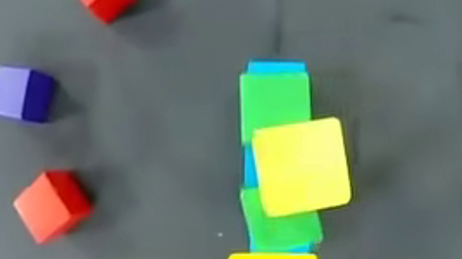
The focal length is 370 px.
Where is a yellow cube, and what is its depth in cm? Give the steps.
Pixel: (300, 159)
Endpoints: (256, 174), (345, 160)
Span in pixels = sqrt((345 - 256)^2 + (174 - 160)^2) = 90 px
Physical span ≈ 3.1 cm
Depth = focal length * physical span / span in pixels = 370 * 3.1 / 90 = 12.7 cm
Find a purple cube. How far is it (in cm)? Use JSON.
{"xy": [21, 90], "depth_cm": 16.6}
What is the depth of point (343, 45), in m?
0.220
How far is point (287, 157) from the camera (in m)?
0.123
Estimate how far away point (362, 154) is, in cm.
21.8
